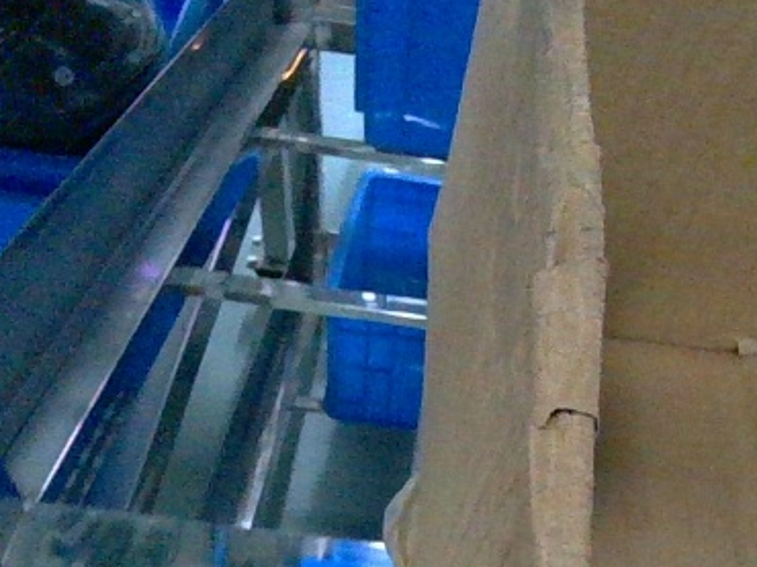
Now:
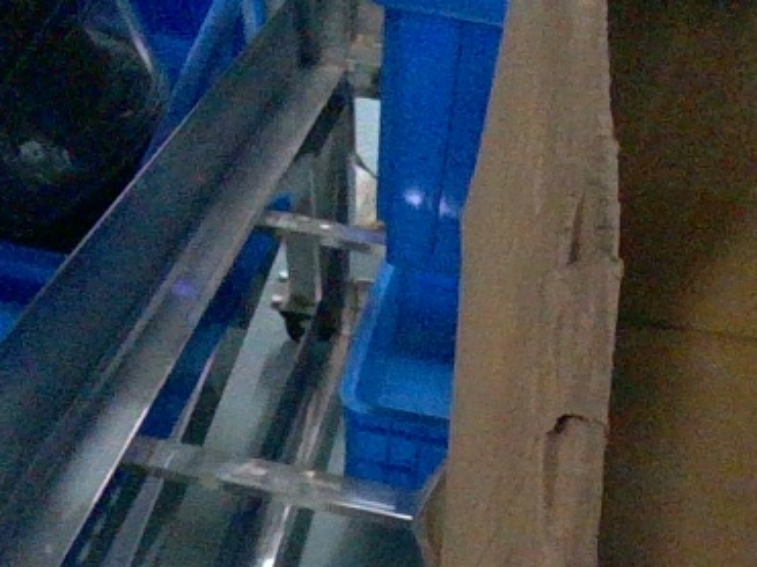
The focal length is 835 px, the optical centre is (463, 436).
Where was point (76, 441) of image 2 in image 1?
[124, 259]
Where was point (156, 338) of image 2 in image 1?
[177, 200]
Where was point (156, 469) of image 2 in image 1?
[187, 286]
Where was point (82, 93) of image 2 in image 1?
[95, 32]
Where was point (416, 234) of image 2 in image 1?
[383, 119]
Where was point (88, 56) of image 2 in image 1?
[100, 2]
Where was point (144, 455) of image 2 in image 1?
[177, 275]
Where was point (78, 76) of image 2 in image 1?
[92, 19]
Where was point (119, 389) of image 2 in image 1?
[153, 231]
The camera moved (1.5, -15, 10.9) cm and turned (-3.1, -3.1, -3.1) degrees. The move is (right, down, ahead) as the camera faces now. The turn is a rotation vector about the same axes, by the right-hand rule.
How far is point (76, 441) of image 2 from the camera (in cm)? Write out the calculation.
Same point in image 1: (124, 259)
Lens distortion: small
Corrected for the turn = (124, 259) rotated by (3.1, 3.1, 3.1) degrees = (182, 198)
Disparity in y = 198 - 441 = -243 px
Pixels from centre = 198 - 436 = -238 px
Depth = (focal length * move down - pixels from centre * move ahead) / disparity = (835 * (-15) - (-238) * 10.9) / (-243) = (-12525 - (-2594.2)) / (-243) = -9930.8 / (-243) = 40.9 cm
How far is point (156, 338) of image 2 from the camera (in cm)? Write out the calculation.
Same point in image 1: (177, 200)
Lens distortion: small
Corrected for the turn = (177, 200) rotated by (3.1, 3.1, 3.1) degrees = (236, 141)
Disparity in y = 141 - 338 = -197 px
Pixels from centre = 141 - 436 = -295 px
Depth = (focal length * move down - pixels from centre * move ahead) / disparity = (835 * (-15) - (-295) * 10.9) / (-197) = (-12525 - (-3215.5)) / (-197) = -9309.5 / (-197) = 47.3 cm
